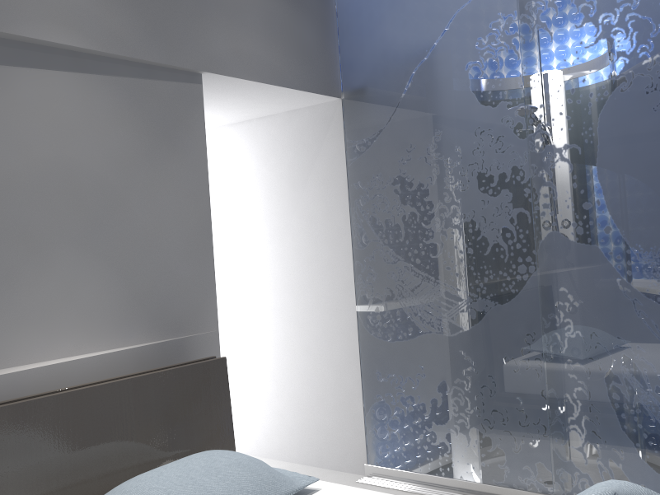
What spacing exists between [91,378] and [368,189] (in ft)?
5.71

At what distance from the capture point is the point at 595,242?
300 centimetres

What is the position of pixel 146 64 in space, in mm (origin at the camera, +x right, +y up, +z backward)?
(-731, 728, -2902)

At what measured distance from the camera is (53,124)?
259cm

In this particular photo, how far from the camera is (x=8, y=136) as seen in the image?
2456mm

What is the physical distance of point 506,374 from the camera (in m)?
3.31

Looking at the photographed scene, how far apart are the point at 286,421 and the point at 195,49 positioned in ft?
7.21

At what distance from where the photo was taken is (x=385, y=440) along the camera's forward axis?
3.76 metres

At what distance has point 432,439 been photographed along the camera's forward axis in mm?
3575

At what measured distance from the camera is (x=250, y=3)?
3339 mm

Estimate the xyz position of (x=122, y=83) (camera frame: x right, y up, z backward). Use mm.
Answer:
(-799, 632, -2811)

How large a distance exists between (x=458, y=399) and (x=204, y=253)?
139 cm

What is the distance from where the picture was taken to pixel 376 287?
12.3 ft

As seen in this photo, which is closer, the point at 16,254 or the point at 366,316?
the point at 16,254

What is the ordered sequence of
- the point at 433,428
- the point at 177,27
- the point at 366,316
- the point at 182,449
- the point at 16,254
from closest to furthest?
the point at 16,254
the point at 182,449
the point at 177,27
the point at 433,428
the point at 366,316

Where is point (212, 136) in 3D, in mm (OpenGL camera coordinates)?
(-729, 689, -4519)

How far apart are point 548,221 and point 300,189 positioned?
1.48 metres

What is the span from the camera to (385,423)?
148 inches

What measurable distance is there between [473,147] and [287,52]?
1.01 metres

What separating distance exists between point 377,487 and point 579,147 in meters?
1.93

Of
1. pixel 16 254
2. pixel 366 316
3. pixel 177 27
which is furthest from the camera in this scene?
pixel 366 316

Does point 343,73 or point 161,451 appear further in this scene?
point 343,73

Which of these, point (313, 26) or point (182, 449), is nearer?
point (182, 449)
